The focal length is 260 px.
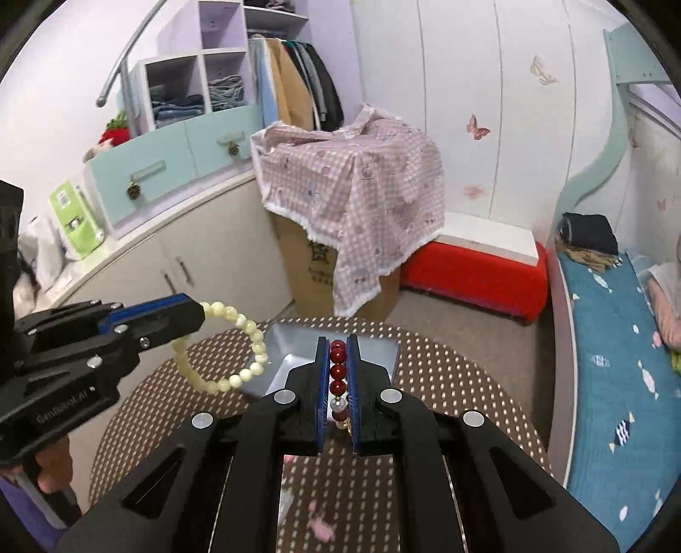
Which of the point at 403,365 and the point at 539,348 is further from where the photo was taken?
the point at 539,348

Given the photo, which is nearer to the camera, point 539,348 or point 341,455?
point 341,455

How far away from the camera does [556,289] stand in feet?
2.855

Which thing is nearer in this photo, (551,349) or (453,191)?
(551,349)

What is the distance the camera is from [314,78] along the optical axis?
40.38 inches

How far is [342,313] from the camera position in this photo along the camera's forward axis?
35.40 inches

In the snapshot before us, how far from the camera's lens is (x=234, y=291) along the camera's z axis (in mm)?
1043

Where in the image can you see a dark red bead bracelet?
[339,366]

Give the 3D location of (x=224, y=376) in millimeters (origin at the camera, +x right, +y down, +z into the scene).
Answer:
(-147, 122, 315)

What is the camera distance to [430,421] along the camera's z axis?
6.5 centimetres

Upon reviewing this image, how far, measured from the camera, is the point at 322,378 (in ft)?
0.296

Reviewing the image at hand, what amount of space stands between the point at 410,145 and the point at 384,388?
113.4 cm

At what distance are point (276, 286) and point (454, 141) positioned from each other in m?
1.187

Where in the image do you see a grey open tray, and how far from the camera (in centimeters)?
(294, 345), 31.0 centimeters

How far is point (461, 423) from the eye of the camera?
0.063 m

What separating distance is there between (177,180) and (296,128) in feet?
1.698

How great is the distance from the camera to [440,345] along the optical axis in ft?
1.040

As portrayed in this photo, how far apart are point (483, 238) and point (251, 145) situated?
1108mm

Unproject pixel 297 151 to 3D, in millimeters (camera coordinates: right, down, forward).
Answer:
(-134, -472, 845)
